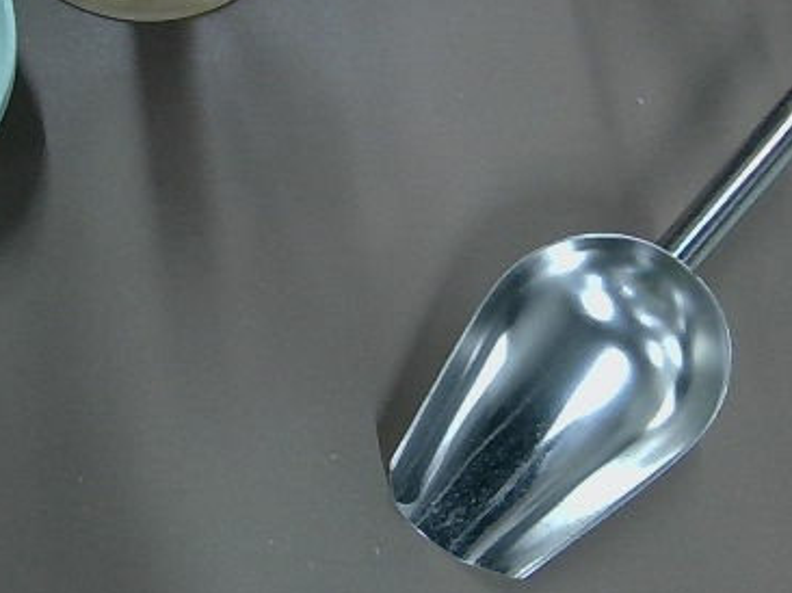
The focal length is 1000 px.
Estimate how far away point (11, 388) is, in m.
0.42
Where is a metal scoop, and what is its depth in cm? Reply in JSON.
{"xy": [581, 384], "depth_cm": 39.9}
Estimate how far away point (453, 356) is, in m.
0.39
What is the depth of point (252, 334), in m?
0.42
